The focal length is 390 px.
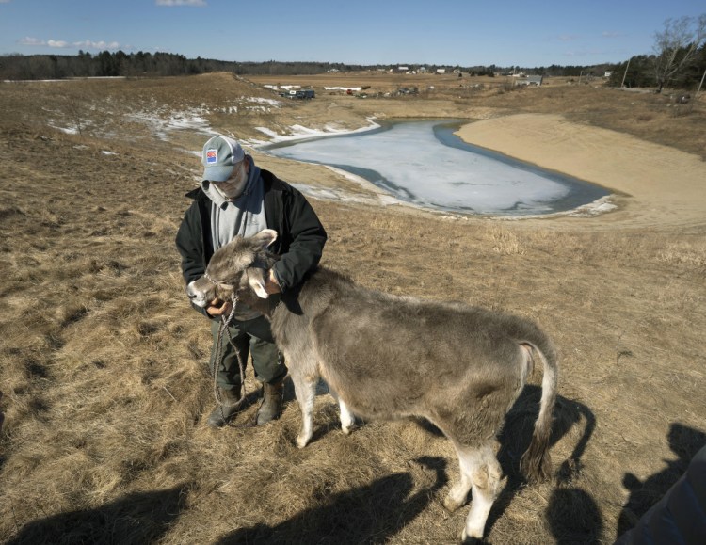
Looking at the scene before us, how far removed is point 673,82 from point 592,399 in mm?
98112

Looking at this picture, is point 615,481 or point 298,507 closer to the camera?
point 298,507

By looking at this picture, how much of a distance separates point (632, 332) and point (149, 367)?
8.61 meters

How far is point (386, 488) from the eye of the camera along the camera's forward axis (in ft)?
13.5

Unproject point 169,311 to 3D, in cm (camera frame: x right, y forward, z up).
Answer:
(-322, 691, -68)

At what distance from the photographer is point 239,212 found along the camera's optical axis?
4098mm

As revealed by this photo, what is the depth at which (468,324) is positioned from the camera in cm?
362

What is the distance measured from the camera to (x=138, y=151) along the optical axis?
81.8 ft

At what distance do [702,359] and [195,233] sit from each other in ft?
28.2

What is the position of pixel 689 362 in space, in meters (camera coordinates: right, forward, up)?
(5.84, 6.82, -1.57)

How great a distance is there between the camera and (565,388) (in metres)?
5.92

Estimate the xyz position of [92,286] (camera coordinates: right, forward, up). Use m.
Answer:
(-4.82, 7.28, -0.26)

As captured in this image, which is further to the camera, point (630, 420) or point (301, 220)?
point (630, 420)

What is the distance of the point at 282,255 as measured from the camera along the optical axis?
157 inches

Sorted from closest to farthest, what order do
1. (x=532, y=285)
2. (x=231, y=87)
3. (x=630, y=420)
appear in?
(x=630, y=420), (x=532, y=285), (x=231, y=87)

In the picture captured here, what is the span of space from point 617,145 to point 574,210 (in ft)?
78.0

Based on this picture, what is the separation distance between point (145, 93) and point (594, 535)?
57.9m

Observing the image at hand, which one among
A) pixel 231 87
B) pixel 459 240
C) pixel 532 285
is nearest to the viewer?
pixel 532 285

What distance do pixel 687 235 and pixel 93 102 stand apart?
50754mm

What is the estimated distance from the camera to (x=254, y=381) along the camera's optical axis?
568 cm

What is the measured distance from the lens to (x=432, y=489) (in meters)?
4.22

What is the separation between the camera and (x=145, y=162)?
68.8 ft
